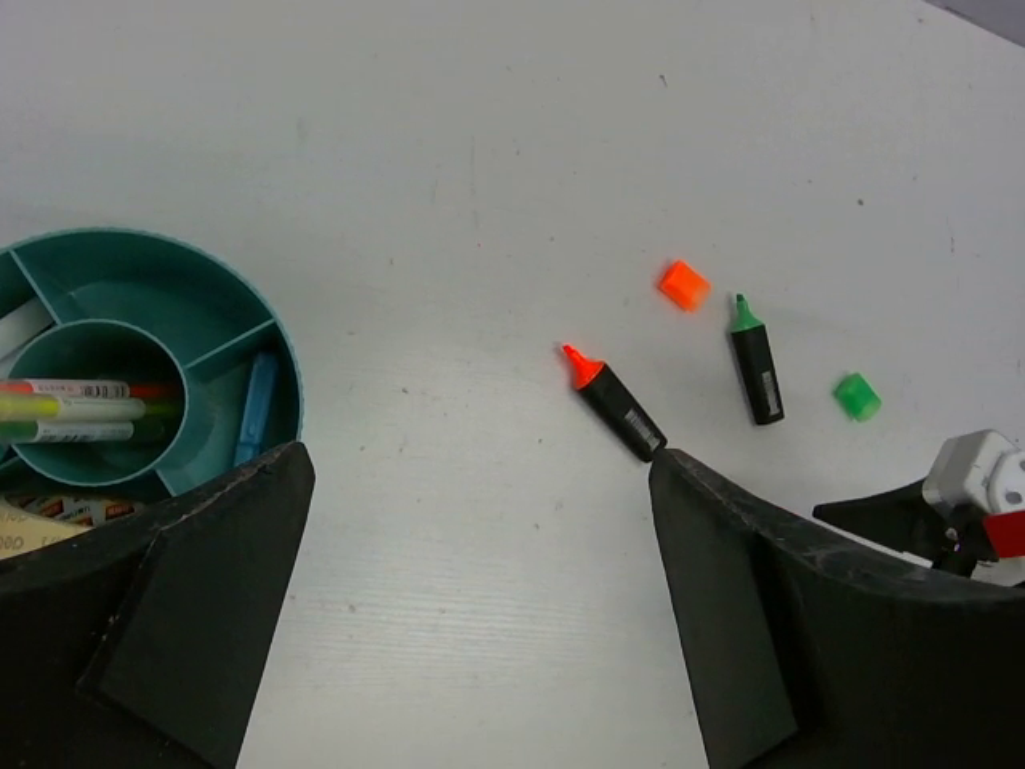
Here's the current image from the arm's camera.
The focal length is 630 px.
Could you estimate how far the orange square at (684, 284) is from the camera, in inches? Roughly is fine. Approximately 18 in
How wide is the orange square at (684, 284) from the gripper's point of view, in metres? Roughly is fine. Approximately 0.04 m
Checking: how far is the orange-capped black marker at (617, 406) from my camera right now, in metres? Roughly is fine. Approximately 0.42 m
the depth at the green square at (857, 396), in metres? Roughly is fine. Approximately 0.49 m
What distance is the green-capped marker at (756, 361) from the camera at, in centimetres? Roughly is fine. Approximately 46 cm
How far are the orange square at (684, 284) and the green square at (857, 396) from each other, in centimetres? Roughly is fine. Approximately 18 cm
